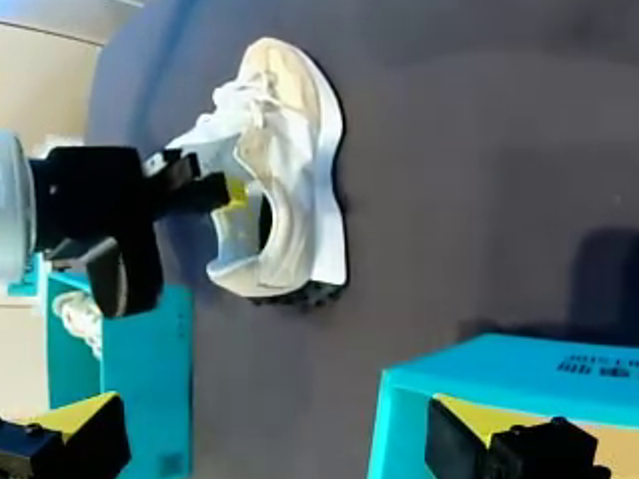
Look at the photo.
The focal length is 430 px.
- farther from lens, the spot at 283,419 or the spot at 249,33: The spot at 249,33
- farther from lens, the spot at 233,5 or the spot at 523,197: The spot at 233,5
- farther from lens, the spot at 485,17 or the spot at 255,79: The spot at 255,79
